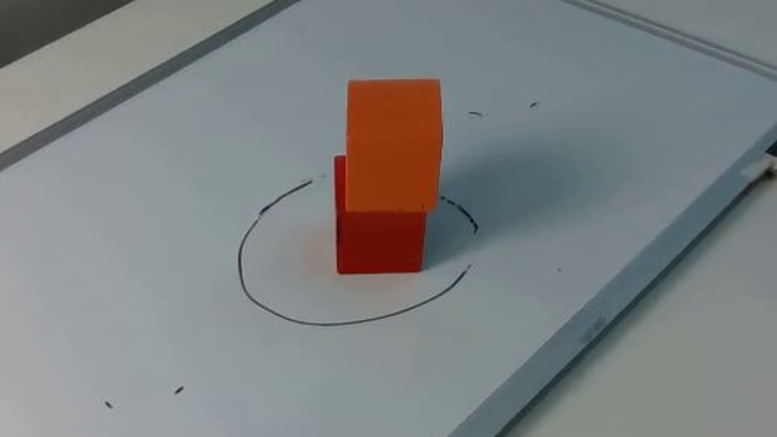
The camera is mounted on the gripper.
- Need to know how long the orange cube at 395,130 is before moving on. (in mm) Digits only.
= 68
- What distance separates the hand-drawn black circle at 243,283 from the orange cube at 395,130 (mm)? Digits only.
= 131
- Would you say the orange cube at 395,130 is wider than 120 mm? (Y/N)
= N
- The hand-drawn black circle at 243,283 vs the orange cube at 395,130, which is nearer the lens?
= orange cube
